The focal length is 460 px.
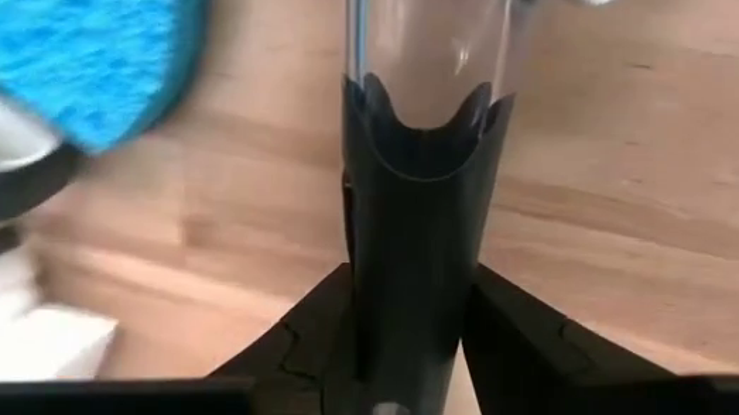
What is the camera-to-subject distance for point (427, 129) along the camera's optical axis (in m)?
0.07

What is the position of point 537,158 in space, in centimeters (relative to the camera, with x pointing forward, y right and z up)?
(10.7, 4.0, 1.2)

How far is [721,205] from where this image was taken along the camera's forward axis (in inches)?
4.02

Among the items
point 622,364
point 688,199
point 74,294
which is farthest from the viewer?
point 74,294

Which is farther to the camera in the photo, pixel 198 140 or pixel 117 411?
pixel 198 140

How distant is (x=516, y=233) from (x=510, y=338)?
0.05 m

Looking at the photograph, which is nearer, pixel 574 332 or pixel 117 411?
pixel 117 411

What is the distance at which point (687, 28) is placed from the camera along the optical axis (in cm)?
9.0

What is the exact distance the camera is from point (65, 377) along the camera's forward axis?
0.449ft

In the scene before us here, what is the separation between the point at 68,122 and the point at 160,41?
0.113 ft

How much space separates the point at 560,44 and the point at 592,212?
4.1 cm

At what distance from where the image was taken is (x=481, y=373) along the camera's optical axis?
8.6 cm

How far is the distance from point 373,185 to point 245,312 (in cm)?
9.3

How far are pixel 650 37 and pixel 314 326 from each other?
0.09 metres

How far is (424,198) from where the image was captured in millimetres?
72

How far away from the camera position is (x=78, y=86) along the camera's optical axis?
4.30 inches

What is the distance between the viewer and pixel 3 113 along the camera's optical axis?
4.69 inches

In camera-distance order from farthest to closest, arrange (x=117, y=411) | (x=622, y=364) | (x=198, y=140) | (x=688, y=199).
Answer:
(x=198, y=140)
(x=688, y=199)
(x=622, y=364)
(x=117, y=411)

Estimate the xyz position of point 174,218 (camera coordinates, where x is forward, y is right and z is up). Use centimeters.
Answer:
(14.0, -6.0, -0.3)

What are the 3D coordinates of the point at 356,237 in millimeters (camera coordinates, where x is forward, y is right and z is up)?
(82, -2, -5)

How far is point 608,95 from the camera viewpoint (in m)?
0.10

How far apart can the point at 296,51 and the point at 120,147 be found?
2.50 inches

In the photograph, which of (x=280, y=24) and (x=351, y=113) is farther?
(x=280, y=24)
